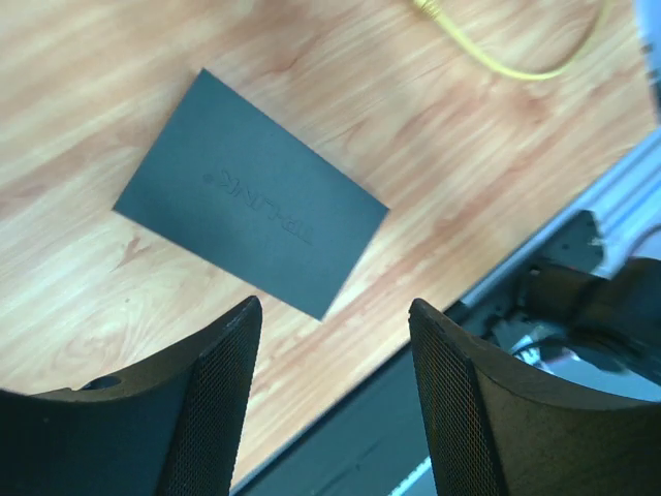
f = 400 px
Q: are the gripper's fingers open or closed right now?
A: they're open, with a clear gap between them.
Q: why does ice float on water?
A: ice is less dense than liquid water because water expands when it freezes.
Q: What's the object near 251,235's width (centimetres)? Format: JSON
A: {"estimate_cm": 9.8}
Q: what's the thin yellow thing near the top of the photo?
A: a yellow cable
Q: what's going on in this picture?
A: a gripper's two dark fingers are held over a wooden surface with a flat black tp-link box on it, a yellow cable near the top and some blurry dark equipment off to the right.
